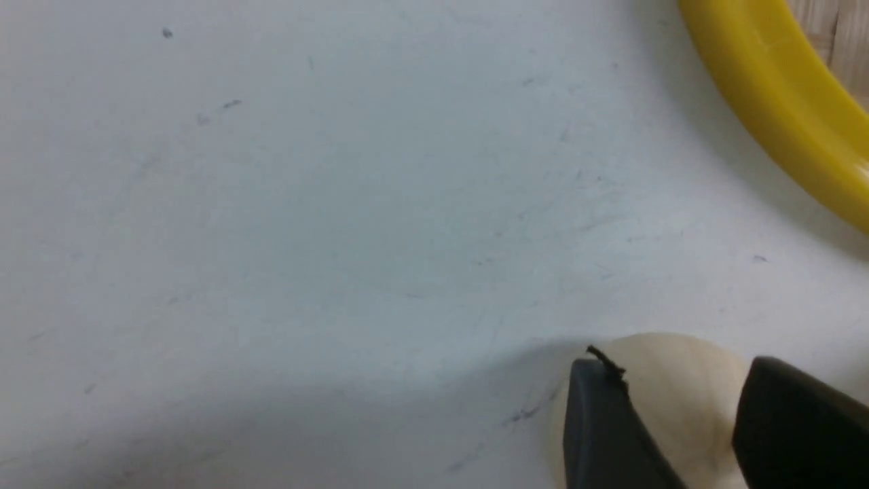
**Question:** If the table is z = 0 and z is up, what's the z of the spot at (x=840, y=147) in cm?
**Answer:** 2.0 cm

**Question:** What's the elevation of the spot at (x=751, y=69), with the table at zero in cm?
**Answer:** 1.9 cm

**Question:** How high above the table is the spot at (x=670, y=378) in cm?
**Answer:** 2.3 cm

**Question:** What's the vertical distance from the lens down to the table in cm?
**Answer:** 16.0 cm

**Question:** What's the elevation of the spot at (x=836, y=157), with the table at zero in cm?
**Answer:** 1.9 cm

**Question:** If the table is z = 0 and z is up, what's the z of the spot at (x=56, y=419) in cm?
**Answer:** 0.0 cm

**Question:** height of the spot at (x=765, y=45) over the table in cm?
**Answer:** 2.1 cm

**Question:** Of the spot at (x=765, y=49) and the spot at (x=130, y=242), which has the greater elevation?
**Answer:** the spot at (x=765, y=49)

